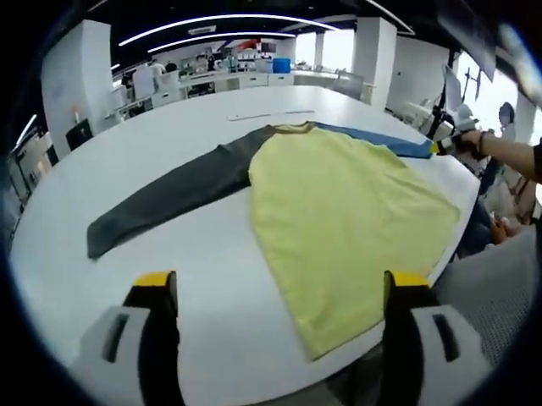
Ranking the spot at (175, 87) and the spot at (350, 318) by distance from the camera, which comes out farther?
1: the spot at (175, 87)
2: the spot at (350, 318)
1
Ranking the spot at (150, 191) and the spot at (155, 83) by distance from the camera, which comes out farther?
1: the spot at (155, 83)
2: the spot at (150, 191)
1
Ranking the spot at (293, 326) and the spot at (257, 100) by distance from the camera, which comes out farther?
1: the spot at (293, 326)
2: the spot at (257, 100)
2
